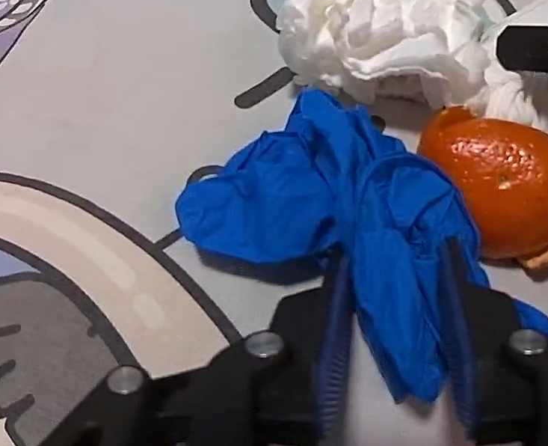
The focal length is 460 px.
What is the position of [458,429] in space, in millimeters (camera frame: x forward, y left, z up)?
(113, -47, -60)

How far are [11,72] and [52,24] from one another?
0.038 m

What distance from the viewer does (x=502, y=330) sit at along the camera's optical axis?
79mm

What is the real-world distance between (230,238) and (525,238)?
9.0cm

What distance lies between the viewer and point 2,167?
158mm

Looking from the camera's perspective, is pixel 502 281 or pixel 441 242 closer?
pixel 441 242

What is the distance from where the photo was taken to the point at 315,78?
167mm

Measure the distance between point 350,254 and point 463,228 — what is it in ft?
0.109

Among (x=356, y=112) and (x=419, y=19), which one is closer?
(x=356, y=112)

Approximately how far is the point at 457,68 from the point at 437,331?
9.7cm

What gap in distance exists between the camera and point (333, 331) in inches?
3.53

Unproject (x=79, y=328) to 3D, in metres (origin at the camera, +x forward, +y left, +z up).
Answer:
(0.129, 0.060, -0.033)

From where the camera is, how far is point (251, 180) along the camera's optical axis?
135 millimetres

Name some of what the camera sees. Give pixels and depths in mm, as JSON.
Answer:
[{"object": "cartoon-print bedsheet", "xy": [41, 84], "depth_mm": 181}, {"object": "crumpled blue glove", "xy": [340, 204], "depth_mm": 123}, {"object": "orange peel", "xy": [505, 185], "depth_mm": 127}]

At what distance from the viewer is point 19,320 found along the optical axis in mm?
129

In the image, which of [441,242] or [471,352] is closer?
[471,352]

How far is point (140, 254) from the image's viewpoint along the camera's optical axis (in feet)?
0.467

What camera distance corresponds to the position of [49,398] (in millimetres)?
118
